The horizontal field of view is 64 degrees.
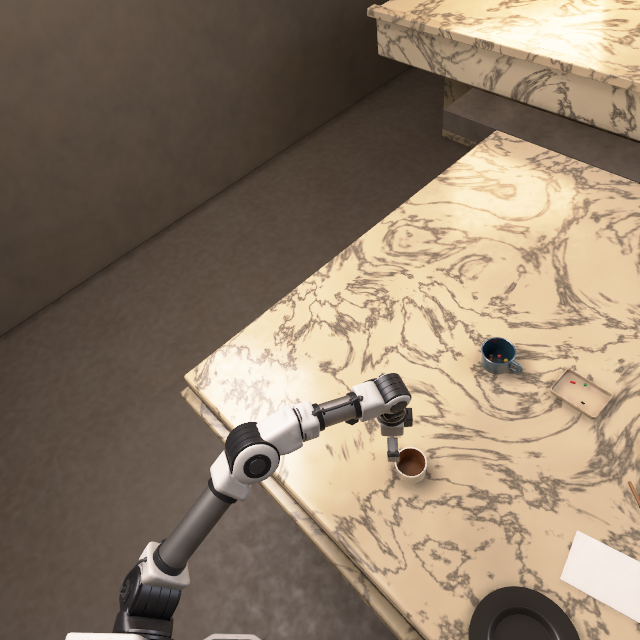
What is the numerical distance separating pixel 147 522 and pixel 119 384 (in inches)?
32.04

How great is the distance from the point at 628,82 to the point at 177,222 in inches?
107.81

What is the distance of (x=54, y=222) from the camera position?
3.02 meters

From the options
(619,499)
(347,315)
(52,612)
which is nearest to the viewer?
(619,499)

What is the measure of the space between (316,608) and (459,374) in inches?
44.81

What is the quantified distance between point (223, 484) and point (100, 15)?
8.693ft

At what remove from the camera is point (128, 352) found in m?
2.95

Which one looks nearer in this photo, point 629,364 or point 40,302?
point 629,364

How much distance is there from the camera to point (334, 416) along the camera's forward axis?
3.401ft

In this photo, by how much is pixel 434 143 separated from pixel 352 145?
603mm

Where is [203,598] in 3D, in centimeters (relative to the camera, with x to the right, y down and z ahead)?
(-47.4, 113.2, 209.5)

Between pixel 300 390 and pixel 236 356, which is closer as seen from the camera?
pixel 300 390

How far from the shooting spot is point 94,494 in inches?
96.17

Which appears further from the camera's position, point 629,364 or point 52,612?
point 52,612

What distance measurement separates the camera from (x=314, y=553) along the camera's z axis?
213.9 cm

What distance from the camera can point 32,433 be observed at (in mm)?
2705

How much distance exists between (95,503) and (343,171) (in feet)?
8.58

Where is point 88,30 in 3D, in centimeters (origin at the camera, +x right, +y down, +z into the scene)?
(-117.8, -147.3, 262.2)

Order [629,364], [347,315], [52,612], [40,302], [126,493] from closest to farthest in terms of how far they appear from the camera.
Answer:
1. [629,364]
2. [347,315]
3. [52,612]
4. [126,493]
5. [40,302]

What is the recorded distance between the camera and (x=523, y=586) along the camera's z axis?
122.0 cm

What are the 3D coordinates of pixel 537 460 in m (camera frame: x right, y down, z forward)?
(0.589, 0.381, 1.396)

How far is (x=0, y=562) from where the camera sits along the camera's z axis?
2.31 m

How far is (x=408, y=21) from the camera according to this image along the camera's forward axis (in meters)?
2.54
